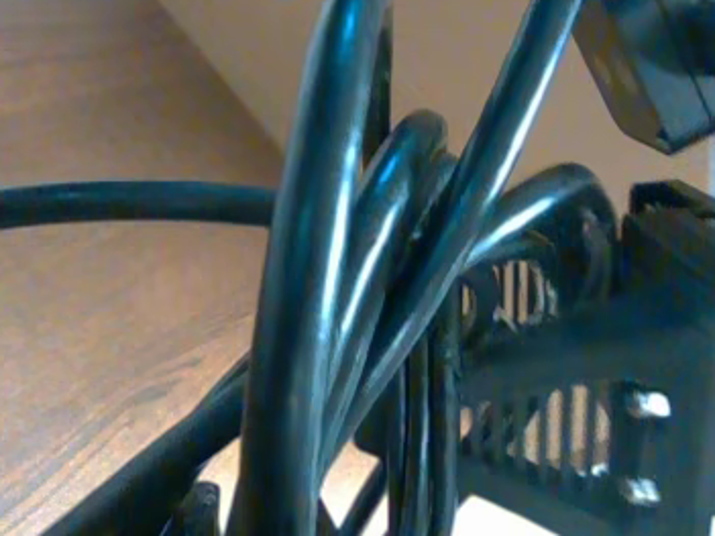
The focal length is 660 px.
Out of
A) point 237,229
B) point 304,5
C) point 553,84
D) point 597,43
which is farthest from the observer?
point 304,5

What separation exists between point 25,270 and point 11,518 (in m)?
0.186

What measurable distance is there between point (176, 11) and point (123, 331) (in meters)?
0.538

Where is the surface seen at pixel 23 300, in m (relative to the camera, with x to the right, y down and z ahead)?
(-0.244, 0.024, 0.455)

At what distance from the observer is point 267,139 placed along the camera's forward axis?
2.825 ft

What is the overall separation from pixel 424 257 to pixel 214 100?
2.544 feet

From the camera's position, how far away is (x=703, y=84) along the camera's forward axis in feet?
0.510

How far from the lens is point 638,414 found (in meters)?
0.139

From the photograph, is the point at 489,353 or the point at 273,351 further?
the point at 489,353

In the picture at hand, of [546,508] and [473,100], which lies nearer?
[546,508]

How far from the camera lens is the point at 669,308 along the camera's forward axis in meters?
0.138

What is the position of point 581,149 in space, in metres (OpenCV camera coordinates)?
(0.240, -0.128, 0.764)

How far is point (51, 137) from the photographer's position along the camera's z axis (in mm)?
569

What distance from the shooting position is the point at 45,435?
1.352 ft

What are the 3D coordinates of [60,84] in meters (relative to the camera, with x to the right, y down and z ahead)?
(-0.289, -0.179, 0.615)

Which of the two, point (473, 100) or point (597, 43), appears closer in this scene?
point (597, 43)

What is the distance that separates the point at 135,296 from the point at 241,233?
18.5 centimetres

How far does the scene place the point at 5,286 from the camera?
1.474ft

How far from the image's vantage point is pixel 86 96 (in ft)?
2.080

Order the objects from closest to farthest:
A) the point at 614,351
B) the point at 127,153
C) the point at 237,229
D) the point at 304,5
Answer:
the point at 614,351
the point at 127,153
the point at 237,229
the point at 304,5

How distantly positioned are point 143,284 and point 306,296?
0.519 m

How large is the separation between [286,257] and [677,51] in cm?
12.3

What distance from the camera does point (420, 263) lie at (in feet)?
0.309
